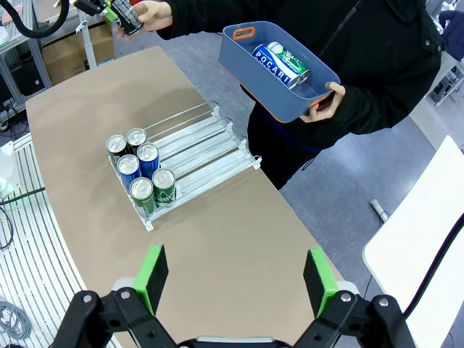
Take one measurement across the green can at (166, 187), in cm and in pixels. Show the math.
True span ~ 4.7 cm
Edge pixels: (154, 187), (175, 187)
Span in pixels = 175 - 154 = 21 px
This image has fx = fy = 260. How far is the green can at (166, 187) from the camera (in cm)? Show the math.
Depth = focal length * true span / span in pixels = 260 * 4.7 / 21 = 58.2 cm
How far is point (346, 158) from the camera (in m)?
2.080
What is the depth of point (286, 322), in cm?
60.3
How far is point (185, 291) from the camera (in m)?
0.596
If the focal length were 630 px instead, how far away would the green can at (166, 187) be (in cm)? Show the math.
Depth = focal length * true span / span in pixels = 630 * 4.7 / 21 = 141.0 cm
